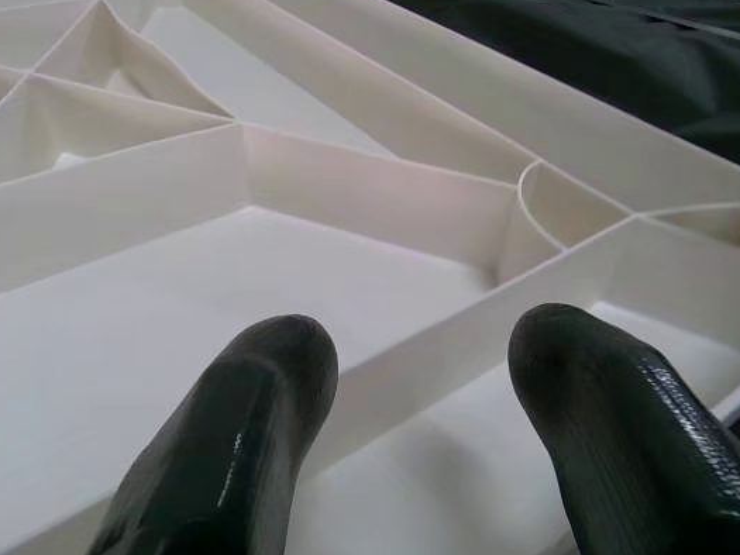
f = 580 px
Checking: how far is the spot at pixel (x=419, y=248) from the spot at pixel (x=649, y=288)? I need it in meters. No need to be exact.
0.07 m
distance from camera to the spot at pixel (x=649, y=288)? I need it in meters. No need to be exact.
0.16 m
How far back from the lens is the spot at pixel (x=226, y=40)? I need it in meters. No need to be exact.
0.28 m
